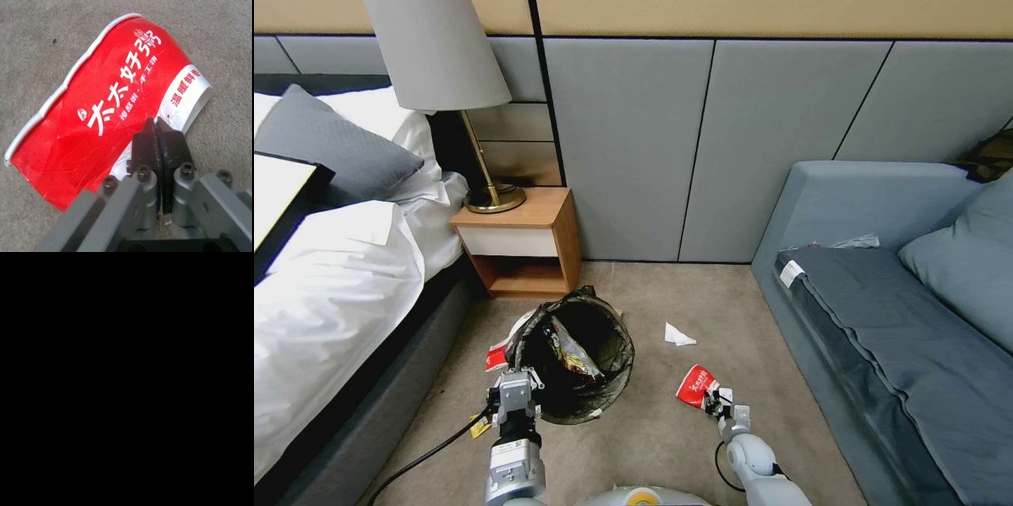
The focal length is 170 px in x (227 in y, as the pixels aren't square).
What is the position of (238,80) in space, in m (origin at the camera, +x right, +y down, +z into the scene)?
(0.122, -0.037, 0.174)

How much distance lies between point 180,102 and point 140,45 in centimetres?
5.7

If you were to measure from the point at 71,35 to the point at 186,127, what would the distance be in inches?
7.05

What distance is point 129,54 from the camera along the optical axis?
16.5 cm

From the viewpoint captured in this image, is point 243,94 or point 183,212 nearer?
point 183,212

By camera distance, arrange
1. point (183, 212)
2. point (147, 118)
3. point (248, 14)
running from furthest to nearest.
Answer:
point (248, 14), point (147, 118), point (183, 212)

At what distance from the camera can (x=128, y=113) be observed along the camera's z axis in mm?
158

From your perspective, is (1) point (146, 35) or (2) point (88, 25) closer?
(1) point (146, 35)

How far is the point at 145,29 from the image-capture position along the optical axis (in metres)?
0.168

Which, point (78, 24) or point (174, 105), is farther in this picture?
point (78, 24)

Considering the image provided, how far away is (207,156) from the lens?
15.6cm

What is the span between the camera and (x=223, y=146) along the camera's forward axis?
15.7 centimetres

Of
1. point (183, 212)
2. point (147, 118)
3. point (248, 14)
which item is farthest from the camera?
point (248, 14)

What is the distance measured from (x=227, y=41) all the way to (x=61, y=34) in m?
0.213

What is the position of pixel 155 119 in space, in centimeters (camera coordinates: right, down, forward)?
(2.7, -0.5, 15.1)

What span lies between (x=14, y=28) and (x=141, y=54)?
0.672ft

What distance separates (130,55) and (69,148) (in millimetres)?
88

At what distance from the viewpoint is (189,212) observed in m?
0.092

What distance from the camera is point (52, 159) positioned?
0.164 meters

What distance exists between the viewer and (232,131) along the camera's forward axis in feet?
0.523

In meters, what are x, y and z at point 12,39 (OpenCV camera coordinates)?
(-0.158, -0.091, 0.250)

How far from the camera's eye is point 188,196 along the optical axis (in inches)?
3.48

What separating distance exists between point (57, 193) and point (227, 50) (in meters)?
0.212
